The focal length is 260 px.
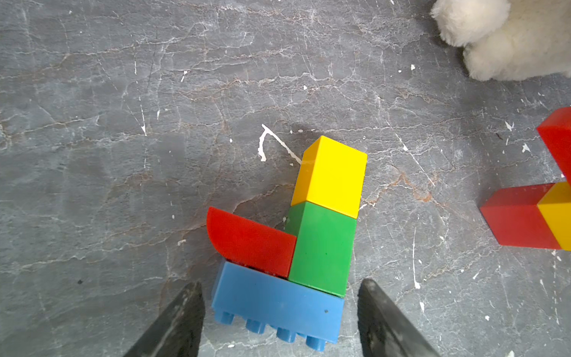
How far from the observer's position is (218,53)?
17.8 centimetres

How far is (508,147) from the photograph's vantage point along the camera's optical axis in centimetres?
24.0

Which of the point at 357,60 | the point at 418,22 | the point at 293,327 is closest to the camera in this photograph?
the point at 293,327

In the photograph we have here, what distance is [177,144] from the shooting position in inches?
6.25

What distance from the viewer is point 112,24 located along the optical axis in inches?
6.36

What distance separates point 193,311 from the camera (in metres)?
0.092

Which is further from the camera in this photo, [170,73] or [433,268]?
[433,268]

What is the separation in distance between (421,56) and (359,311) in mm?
227

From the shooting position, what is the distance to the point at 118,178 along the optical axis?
146 mm

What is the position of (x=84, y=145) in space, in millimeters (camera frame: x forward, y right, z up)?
(144, -117, 18)

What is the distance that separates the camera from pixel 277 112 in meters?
0.182

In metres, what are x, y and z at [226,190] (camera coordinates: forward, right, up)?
(0.162, -0.038, -0.006)

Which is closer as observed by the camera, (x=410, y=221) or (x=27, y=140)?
(x=27, y=140)

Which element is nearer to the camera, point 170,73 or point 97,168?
point 97,168

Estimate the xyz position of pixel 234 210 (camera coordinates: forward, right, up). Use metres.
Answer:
(0.161, -0.032, -0.018)

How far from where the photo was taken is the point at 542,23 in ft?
0.674

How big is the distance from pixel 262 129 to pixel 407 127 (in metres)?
0.124

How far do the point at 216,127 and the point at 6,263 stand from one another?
12.2 cm

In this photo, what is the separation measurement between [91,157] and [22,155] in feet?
0.107

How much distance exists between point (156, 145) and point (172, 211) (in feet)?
0.131

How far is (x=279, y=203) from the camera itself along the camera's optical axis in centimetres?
17.0

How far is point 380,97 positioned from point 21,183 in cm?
24.2

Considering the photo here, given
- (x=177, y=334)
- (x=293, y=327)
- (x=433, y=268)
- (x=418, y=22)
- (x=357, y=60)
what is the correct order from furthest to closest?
(x=418, y=22) > (x=357, y=60) > (x=433, y=268) > (x=293, y=327) > (x=177, y=334)
